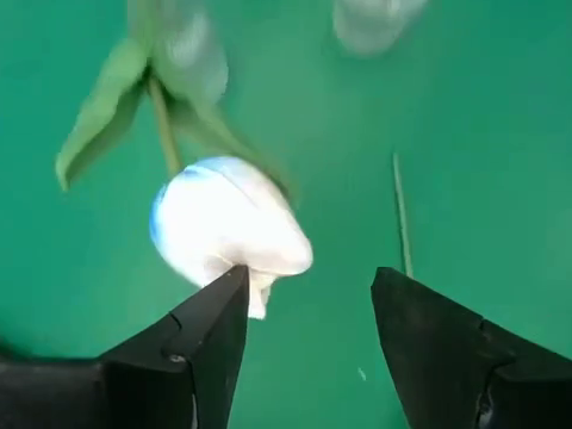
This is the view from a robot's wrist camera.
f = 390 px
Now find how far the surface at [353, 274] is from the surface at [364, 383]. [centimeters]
9.8cm
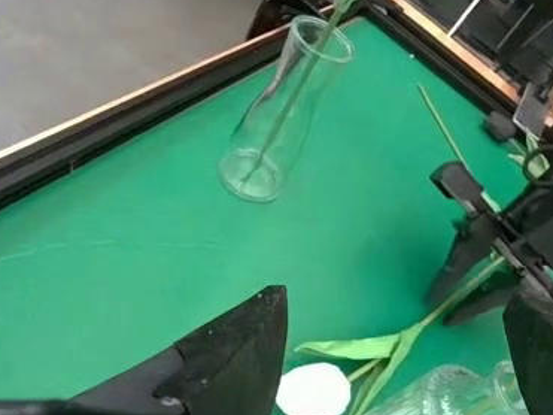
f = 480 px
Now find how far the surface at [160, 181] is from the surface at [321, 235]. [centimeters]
13.7cm
